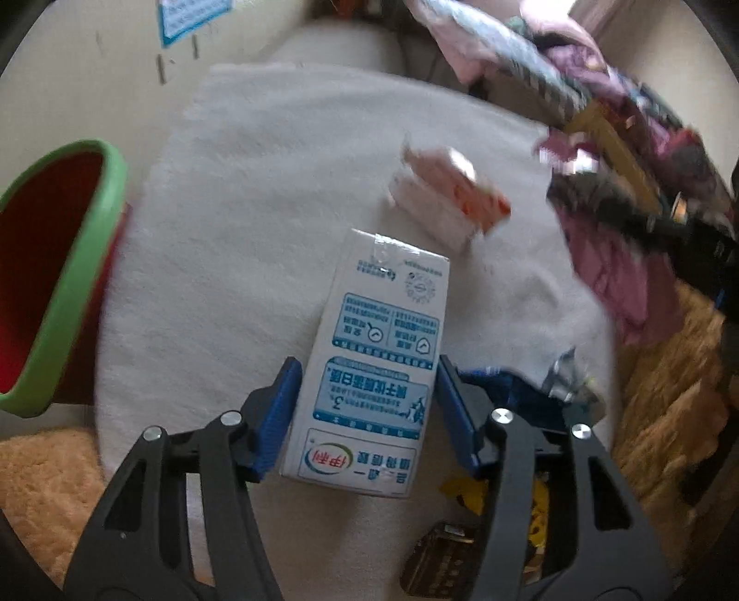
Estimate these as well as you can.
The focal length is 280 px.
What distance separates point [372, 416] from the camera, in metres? approximately 0.096 meters
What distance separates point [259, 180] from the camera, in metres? approximately 0.181 meters
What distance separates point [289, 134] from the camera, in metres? approximately 0.205 meters
